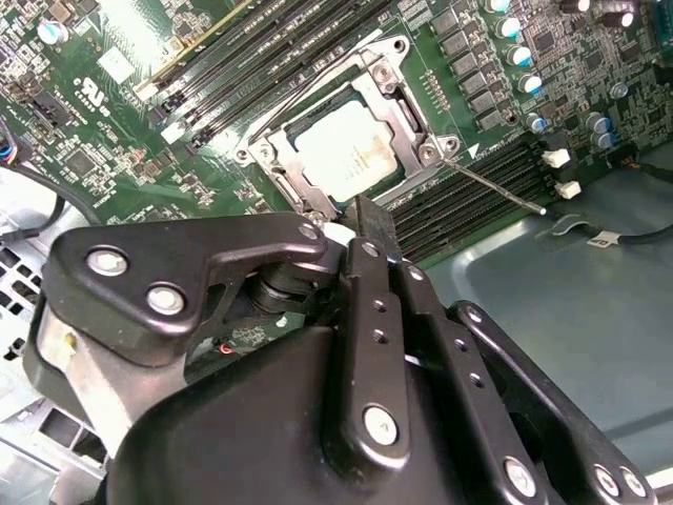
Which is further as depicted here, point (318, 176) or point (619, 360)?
point (318, 176)

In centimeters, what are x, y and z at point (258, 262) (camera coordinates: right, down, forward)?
(-1.8, 0.3, 9.7)

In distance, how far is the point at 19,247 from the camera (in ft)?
0.832

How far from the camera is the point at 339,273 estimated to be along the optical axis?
11.2 cm

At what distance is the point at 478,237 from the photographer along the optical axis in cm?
24.6

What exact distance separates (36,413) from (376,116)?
23.7 centimetres

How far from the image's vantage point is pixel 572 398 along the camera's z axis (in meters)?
0.157

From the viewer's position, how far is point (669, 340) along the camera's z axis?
15.2 centimetres

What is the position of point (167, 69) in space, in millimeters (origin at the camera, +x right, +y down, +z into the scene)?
(-78, -84, 193)

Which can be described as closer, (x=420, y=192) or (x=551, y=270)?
(x=551, y=270)

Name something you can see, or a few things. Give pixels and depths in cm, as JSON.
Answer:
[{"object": "cpu", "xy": [346, 147], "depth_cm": 20.9}]

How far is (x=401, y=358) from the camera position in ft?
0.261

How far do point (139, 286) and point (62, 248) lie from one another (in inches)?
0.54

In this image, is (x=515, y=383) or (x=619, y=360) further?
(x=619, y=360)

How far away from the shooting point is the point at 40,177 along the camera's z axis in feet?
0.706

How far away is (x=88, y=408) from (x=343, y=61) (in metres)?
0.176

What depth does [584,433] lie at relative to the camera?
8.8cm

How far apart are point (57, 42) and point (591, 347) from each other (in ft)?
0.876
